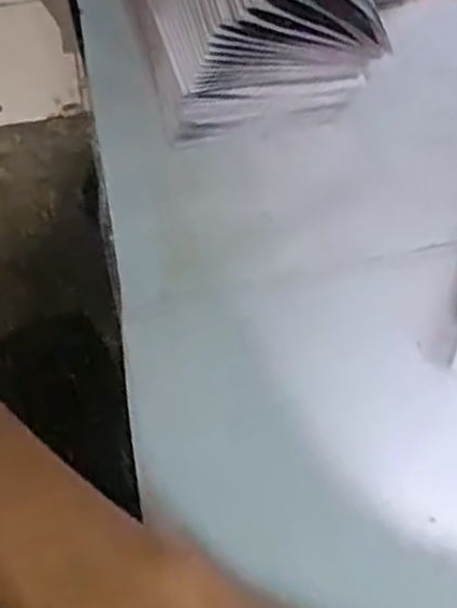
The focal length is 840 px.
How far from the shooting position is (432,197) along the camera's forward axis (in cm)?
44.7

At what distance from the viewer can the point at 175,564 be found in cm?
31.0

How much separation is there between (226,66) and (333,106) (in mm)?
92

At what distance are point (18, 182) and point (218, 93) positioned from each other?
46.31 inches

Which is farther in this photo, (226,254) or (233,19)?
(226,254)

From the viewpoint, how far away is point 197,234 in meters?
0.45

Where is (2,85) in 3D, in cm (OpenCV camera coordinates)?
(-41.1, -39.8, 149.3)

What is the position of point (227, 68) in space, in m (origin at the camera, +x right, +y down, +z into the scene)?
(-0.001, -0.117, 0.403)

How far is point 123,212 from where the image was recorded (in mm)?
454

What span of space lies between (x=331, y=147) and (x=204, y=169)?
0.07 m

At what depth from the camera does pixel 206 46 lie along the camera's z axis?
38.7cm

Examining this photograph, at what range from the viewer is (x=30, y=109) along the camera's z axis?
59.24 inches

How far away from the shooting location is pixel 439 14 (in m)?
0.50

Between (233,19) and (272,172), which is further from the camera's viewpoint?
(272,172)

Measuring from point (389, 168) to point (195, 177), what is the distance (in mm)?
109

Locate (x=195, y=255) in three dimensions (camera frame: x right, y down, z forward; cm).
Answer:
(-1.8, -2.7, 44.6)

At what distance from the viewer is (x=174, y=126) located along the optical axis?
0.48m

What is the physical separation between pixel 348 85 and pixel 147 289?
15.7 cm

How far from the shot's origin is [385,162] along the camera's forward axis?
460mm

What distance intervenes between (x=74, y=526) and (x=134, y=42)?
32.1cm
